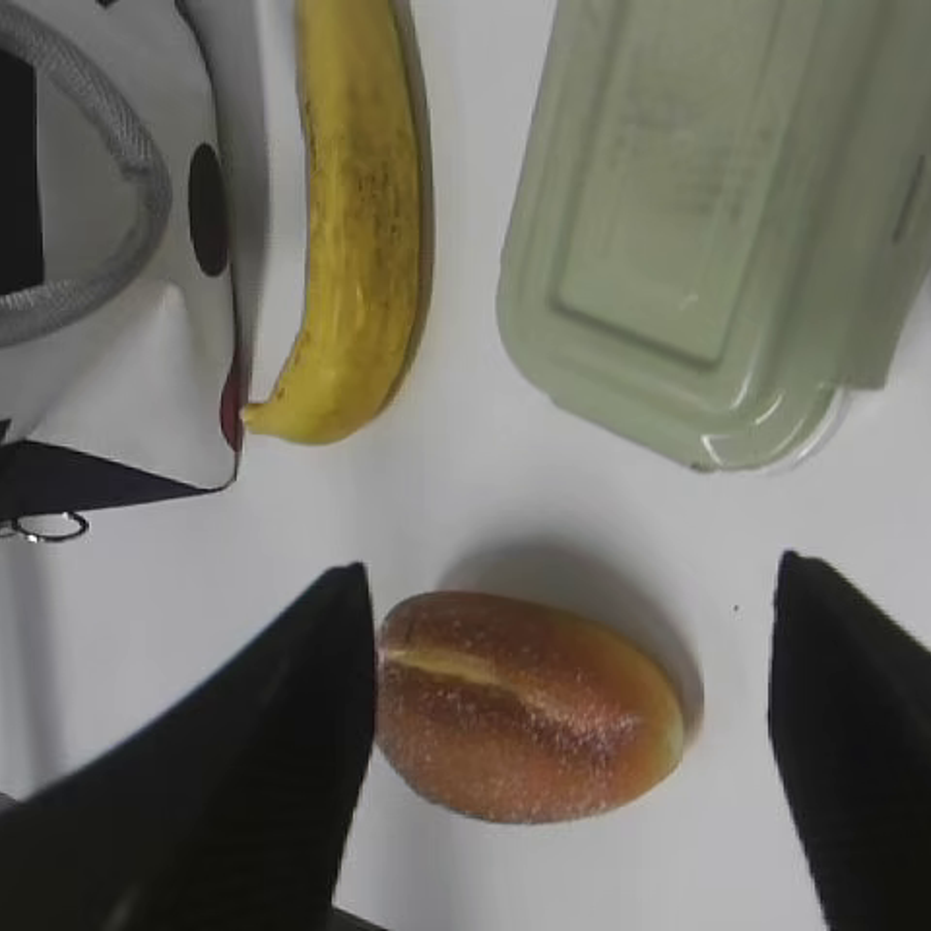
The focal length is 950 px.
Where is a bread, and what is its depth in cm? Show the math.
Position in the image: (528, 706)
Edges: (529, 824), (534, 604)
Span in the image = √((534 − 529)² + (824 − 604)²) = 220 px
Physical span ≈ 6.3 cm
Distance = focal length × physical span ÷ span in the image = 950 × 6.3 ÷ 220 = 27.2 cm
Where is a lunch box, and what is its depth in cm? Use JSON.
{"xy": [730, 216], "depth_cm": 21.5}
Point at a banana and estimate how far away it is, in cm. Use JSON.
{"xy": [361, 216], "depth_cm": 33.3}
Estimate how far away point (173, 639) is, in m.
0.497
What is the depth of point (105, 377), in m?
0.379
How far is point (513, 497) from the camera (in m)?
0.343
